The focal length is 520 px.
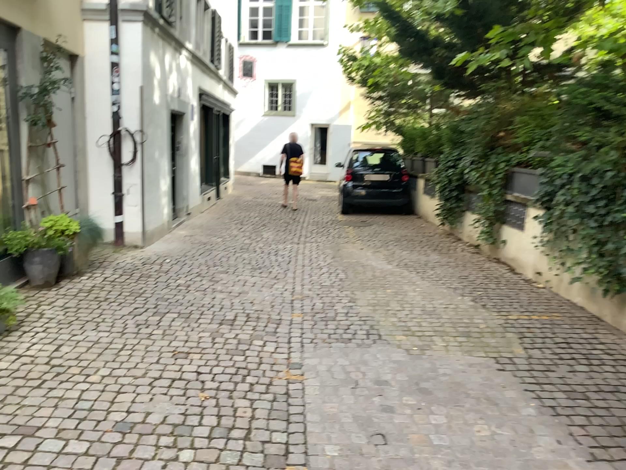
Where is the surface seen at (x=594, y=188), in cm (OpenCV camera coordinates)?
(250, -41, 452)

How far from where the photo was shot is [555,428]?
9.02 ft

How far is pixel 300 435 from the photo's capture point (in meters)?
2.62

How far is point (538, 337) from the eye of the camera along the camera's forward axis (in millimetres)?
4129

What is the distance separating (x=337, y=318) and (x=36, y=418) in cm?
249

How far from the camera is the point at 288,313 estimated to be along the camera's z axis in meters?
4.55

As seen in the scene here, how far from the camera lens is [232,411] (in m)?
2.83

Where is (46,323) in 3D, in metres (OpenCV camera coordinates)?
(-1.97, 0.66, 3.91)

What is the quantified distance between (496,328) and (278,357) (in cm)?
193

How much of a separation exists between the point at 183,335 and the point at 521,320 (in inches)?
113

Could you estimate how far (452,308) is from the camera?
15.9ft

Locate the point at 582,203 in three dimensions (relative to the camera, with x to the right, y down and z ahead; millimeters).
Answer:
(2505, -293, 4742)

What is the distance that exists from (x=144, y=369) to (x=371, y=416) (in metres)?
1.45

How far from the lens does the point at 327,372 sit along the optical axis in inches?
134

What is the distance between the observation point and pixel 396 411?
2.89 metres

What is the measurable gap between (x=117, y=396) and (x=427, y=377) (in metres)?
1.89

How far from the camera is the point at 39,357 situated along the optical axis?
10.7 ft
